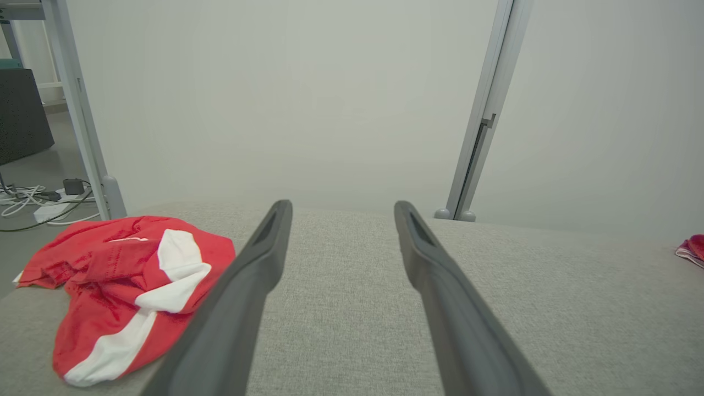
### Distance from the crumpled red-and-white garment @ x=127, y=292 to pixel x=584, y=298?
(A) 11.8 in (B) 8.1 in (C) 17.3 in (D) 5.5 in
C

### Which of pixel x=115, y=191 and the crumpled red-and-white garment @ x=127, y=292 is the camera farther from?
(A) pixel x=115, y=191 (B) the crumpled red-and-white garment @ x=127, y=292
A

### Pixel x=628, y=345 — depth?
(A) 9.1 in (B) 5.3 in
A

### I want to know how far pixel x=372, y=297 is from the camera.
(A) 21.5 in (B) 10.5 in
B

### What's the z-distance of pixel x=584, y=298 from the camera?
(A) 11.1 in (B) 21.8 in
A

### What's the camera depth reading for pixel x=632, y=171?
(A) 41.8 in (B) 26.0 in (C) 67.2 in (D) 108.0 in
B

